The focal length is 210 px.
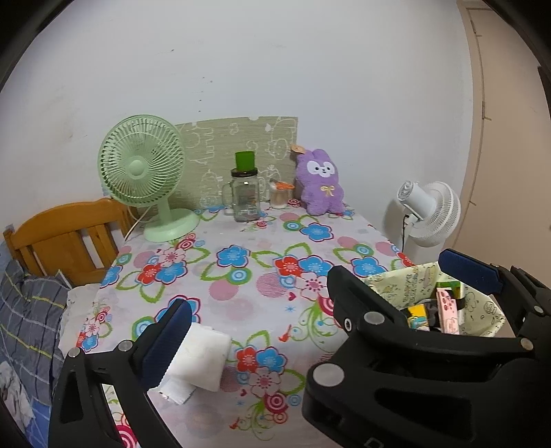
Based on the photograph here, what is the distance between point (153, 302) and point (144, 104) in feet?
1.859

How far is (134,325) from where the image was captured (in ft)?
0.923

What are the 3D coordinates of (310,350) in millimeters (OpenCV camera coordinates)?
(46, 153, 266)

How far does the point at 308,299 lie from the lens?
13.72 inches

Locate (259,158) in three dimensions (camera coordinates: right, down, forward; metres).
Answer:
(-0.057, -0.267, 0.645)

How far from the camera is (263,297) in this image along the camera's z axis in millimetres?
355

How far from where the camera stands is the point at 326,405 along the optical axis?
0.041 m

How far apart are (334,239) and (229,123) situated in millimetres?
458

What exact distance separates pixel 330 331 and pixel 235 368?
14.8 centimetres

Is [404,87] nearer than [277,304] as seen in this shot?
No

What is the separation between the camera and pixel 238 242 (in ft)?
1.630

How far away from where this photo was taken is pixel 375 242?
49.6cm

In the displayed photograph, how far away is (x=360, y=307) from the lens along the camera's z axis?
0.249ft

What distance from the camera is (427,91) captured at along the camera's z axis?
0.594 metres

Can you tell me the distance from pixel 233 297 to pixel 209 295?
4.5 centimetres

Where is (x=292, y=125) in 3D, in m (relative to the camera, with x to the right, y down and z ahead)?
(0.049, -0.370, 0.610)

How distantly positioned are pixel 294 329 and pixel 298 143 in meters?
0.574

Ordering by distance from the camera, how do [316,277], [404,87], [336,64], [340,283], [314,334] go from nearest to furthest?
[340,283]
[314,334]
[316,277]
[336,64]
[404,87]

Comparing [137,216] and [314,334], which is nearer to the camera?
[314,334]

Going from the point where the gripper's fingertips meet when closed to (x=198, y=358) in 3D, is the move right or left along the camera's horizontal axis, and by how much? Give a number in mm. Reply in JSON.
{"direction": "left", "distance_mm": 97}

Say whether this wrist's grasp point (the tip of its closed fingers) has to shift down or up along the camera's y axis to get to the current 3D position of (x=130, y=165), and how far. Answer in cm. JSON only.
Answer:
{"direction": "up", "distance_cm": 19.2}

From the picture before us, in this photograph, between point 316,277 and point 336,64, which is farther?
point 336,64

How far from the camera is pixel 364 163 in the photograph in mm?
737

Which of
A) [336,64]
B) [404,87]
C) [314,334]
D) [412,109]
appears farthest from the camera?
[412,109]

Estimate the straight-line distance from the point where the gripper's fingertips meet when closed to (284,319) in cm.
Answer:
20.4

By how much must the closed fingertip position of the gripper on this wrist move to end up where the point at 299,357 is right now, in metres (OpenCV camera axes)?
(0.030, 0.124, 0.126)

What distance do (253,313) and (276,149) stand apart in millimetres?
521
